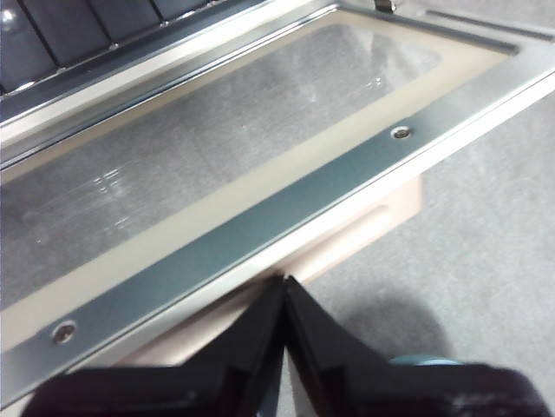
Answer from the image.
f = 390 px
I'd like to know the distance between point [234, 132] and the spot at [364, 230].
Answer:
Estimated: 9.1 cm.
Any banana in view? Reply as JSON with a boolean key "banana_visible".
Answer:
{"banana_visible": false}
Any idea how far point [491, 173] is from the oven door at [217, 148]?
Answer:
About 24.4 cm apart.
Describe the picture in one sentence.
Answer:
A close view of what looks like an open oven door with a metal frame and glass window, over a speckled grey surface, with dark gripper fingers at the bottom.
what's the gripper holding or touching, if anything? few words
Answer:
nothing clearly held; fingertips at the panel's edge
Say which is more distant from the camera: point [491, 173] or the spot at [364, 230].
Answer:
Point [491, 173] is deeper.
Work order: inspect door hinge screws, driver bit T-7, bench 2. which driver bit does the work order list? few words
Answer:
T-7
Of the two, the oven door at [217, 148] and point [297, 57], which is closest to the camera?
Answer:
The oven door at [217, 148], by the look of it.
